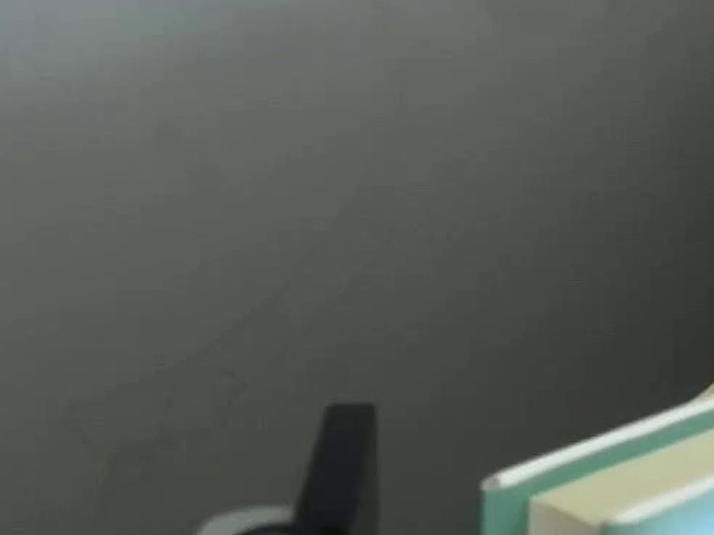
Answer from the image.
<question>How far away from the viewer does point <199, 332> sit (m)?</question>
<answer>approx. 0.387m</answer>
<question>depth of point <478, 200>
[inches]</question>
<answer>approx. 17.8in</answer>
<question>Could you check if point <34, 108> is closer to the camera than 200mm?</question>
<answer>no</answer>
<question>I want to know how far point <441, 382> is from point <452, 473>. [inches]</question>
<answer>approx. 1.8in</answer>
